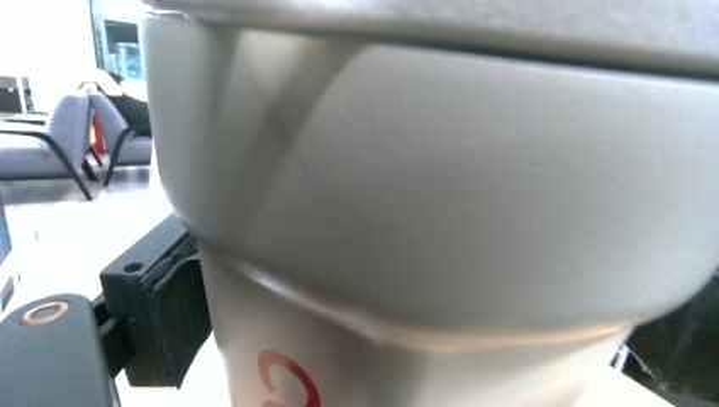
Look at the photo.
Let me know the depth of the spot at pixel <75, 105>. 2.72 m
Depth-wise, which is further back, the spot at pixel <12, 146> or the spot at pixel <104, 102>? the spot at pixel <104, 102>
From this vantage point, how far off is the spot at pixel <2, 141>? 2.49 m
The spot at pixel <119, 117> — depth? 3.04 m
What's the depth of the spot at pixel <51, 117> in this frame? 2.67 m
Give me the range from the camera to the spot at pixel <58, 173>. 2.68 m
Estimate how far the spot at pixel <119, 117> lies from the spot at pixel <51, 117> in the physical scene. 0.45 m
